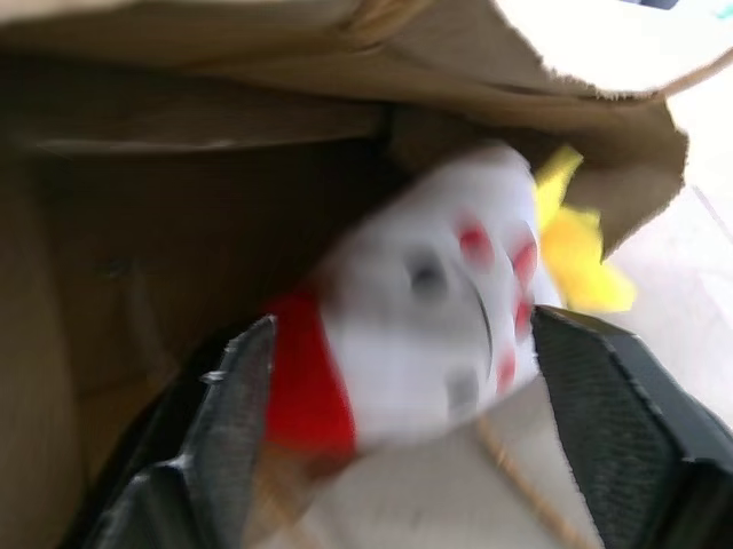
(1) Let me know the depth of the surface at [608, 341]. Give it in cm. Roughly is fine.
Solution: I'd estimate 8 centimeters.
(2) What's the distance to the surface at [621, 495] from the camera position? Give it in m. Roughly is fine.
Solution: That's 0.07 meters.
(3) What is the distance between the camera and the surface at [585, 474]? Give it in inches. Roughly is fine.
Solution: That's 3 inches.
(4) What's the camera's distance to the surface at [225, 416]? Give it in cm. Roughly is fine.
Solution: Its depth is about 7 centimeters.
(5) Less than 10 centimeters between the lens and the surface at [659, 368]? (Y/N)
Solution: Y
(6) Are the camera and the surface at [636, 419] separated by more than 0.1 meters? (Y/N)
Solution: N
